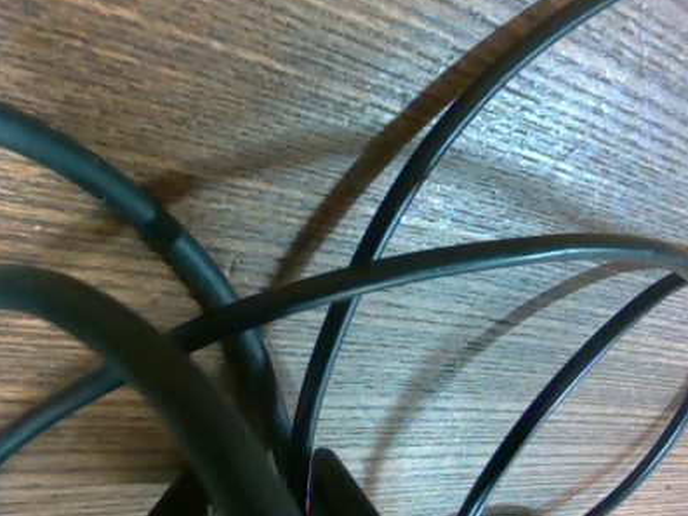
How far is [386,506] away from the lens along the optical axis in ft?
0.407

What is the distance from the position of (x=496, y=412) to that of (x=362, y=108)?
7.8 cm

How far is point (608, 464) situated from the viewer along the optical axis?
0.530 feet

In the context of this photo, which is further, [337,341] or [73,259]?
[337,341]

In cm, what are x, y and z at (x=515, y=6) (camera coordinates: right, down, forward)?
(2.3, -3.5, 8.1)

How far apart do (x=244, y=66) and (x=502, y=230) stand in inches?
2.13

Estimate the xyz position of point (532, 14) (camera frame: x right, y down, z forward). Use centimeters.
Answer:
(2.6, -3.4, 8.3)

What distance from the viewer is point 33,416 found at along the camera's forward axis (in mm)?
73

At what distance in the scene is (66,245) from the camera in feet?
0.218

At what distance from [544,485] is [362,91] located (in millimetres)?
120

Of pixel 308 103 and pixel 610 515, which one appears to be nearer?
pixel 308 103

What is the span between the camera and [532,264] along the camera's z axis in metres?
0.108

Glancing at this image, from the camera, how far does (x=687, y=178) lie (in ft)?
0.384

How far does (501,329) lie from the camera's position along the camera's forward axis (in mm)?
113

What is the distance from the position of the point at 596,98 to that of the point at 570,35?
1.3 cm

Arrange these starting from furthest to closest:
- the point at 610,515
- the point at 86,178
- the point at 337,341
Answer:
the point at 610,515
the point at 337,341
the point at 86,178

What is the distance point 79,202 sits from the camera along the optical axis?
65mm

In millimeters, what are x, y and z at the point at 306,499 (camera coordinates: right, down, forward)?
(-7, 42, 96)

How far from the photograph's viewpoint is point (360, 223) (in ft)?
0.281

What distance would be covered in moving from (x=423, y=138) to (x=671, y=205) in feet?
0.208

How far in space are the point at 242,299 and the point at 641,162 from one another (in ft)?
0.253

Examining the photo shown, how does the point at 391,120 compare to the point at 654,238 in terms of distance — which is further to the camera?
the point at 654,238

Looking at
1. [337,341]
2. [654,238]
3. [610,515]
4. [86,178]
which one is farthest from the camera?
[610,515]
